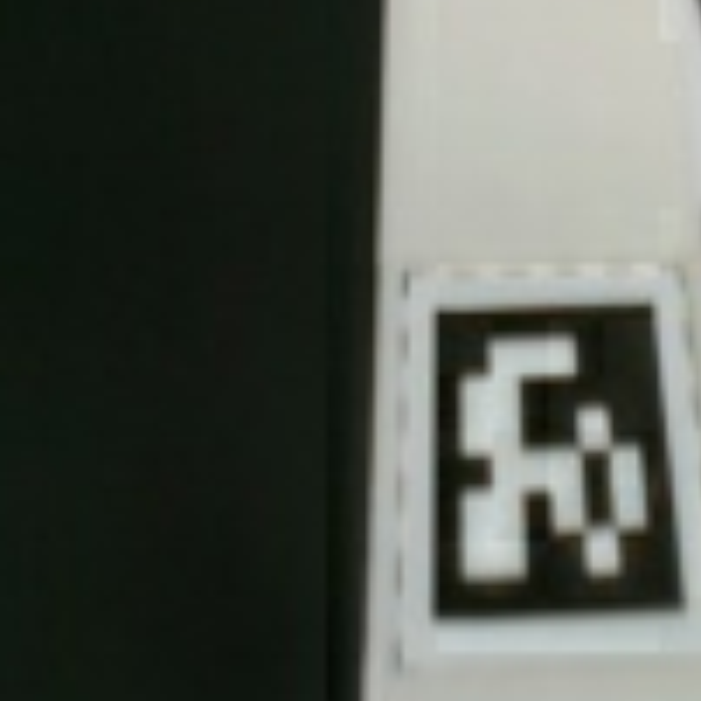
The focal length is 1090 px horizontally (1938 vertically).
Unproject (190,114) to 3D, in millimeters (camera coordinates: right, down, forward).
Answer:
(-32, -27, 232)

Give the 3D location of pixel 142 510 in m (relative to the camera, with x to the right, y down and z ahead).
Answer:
(-0.038, 0.017, 0.208)

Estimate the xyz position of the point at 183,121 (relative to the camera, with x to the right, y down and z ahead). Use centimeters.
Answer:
(-3.3, -2.6, 23.1)

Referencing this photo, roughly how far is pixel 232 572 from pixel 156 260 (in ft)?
0.134

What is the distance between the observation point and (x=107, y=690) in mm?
198

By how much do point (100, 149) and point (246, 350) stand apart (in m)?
0.039

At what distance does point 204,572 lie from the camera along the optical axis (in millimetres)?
204

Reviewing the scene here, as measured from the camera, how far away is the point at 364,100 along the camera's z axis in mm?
231

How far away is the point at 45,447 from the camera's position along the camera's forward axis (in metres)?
0.212

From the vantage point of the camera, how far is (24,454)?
212 millimetres

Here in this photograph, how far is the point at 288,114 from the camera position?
0.231 m

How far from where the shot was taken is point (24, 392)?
215 millimetres

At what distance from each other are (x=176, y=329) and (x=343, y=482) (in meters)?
0.037

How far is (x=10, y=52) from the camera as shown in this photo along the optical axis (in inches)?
9.35

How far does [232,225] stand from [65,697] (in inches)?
2.37

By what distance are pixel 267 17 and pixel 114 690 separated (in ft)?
0.283

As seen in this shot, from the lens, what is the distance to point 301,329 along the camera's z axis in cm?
21.7
